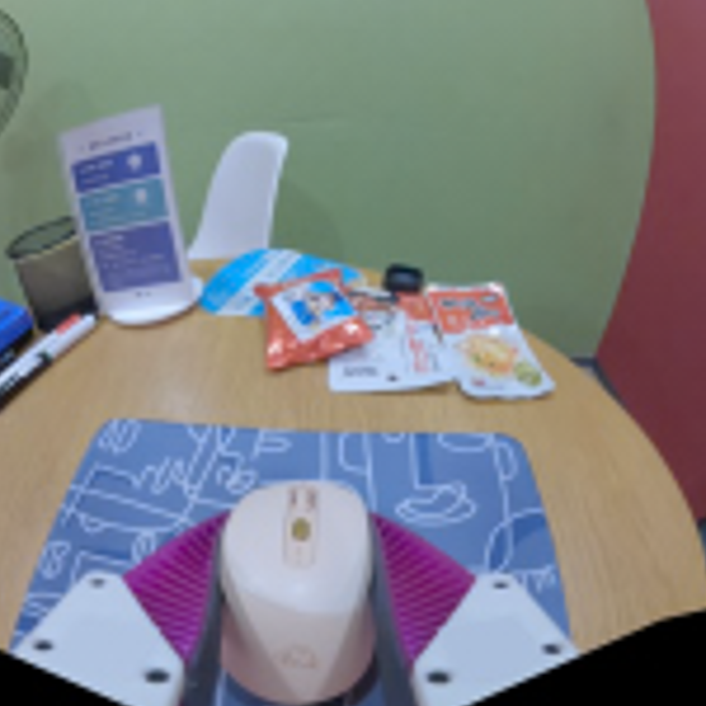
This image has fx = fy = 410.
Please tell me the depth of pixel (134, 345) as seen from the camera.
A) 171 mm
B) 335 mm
B)
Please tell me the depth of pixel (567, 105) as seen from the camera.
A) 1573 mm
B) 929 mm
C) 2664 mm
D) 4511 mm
B)
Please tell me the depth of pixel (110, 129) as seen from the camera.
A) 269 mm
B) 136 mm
A)
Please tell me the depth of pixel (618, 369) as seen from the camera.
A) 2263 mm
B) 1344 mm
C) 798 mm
B)
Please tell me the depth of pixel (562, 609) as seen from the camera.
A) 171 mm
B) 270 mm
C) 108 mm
A)
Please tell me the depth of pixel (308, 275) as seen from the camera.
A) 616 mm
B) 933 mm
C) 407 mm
C)
